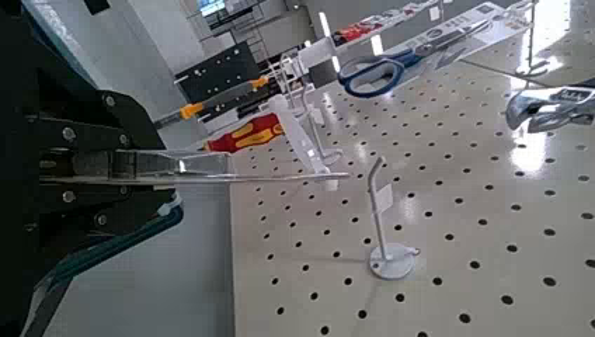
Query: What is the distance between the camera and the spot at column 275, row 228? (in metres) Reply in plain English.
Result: The spot at column 275, row 228 sits about 0.316 metres away.
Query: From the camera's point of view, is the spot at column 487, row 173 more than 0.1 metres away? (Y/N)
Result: Y.
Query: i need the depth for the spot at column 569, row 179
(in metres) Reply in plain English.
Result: Approximately 0.241 metres.
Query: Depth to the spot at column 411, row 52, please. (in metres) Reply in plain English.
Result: Its depth is about 0.332 metres.
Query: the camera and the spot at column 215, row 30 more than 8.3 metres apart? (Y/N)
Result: N.
